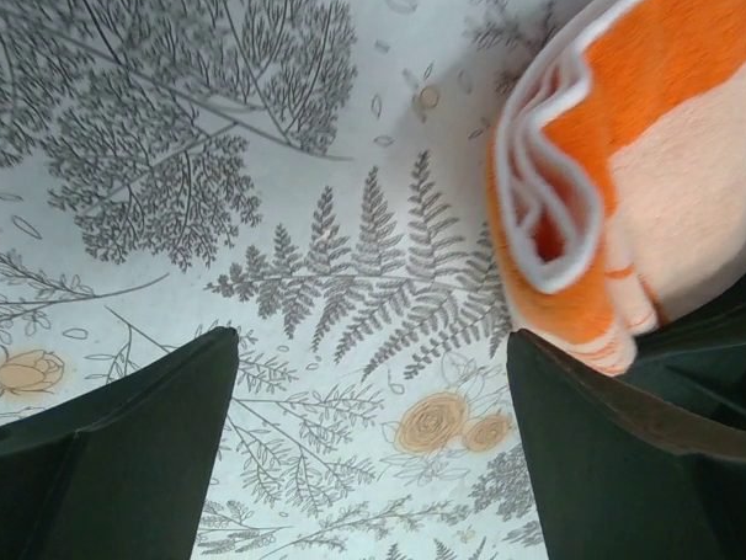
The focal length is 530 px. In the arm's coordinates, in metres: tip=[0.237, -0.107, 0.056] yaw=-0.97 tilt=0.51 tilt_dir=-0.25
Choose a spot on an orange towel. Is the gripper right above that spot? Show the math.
Orange towel: at (717, 76)
Spot straight below the gripper: (315, 253)
Offset right in the picture ~ 0.152 m
Offset up in the picture ~ 0.054 m
Picture right, in the arm's axes = (cos(yaw), sin(yaw)) = (cos(-0.97), sin(-0.97)) = (0.565, -0.825)
Picture up, in the arm's axes = (-sin(yaw), cos(yaw)) = (0.825, 0.565)
Move = offset right * picture right + offset up * picture up = 0.152 * (0.565, -0.825) + 0.054 * (0.825, 0.565) = (0.130, -0.095) m
Goal = tip + move = (0.237, -0.107) + (0.130, -0.095) = (0.367, -0.202) m
Length of the move = sqrt(0.130**2 + (-0.095)**2) = 0.161 m
Lined up (within 0.02 m)? 0.161 >= 0.02, so no
